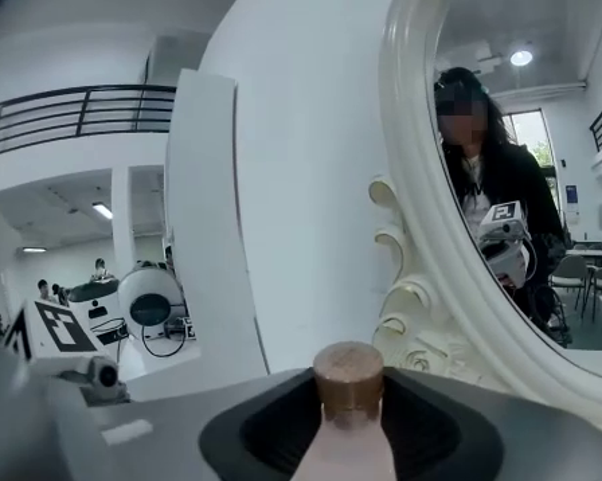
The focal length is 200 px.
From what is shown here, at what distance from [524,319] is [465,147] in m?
0.185

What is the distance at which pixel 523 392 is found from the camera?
84 millimetres

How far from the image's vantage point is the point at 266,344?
783 mm

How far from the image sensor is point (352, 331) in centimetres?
35.6

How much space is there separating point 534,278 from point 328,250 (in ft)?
1.071

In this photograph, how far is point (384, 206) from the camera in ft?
0.719

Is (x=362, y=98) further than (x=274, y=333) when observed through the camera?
No

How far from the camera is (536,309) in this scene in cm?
10.2

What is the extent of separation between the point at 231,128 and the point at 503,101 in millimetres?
921

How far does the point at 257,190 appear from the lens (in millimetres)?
668

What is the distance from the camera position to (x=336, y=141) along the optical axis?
13.57 inches

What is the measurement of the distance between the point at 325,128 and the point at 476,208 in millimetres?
304

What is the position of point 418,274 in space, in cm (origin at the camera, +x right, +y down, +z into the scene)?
(12.6, 3.5, 19.2)

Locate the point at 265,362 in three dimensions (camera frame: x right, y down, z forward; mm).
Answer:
(-179, 528, 821)

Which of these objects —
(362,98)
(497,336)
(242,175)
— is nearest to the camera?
(497,336)

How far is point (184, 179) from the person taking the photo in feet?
2.401

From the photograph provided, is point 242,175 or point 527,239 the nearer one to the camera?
point 527,239
